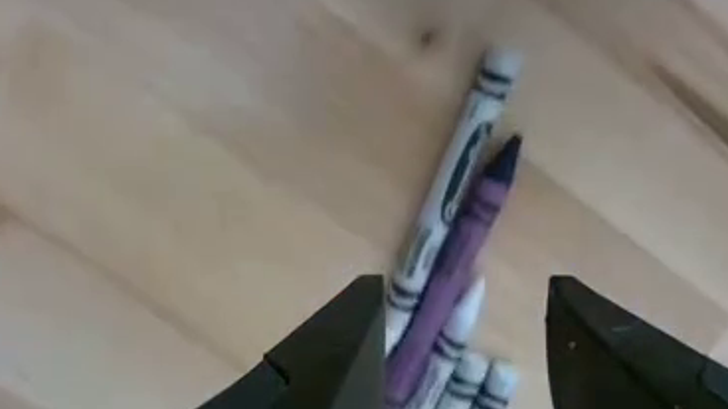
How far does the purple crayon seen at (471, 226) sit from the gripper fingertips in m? 0.063 metres
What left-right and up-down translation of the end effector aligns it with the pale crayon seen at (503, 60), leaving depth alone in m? 0.012 metres to the right, 0.033 metres up
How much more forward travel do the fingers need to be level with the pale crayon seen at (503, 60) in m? 0.074 metres
